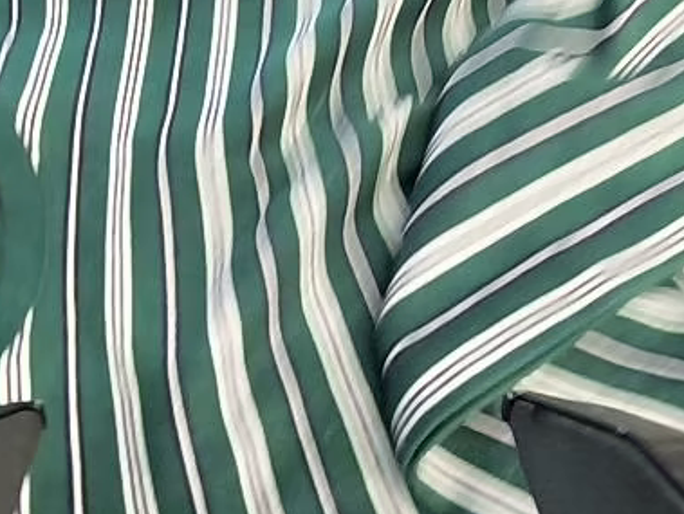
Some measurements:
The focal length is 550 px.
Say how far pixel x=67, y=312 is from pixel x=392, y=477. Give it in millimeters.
127 millimeters.
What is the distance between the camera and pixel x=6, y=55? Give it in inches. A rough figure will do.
10 inches.
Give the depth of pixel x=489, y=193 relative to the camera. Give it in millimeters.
194 millimeters.
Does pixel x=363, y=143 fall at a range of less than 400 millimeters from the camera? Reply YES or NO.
YES.
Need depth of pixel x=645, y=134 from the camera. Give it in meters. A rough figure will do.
0.21 meters.
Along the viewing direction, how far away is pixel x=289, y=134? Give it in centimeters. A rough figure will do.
23 centimeters.
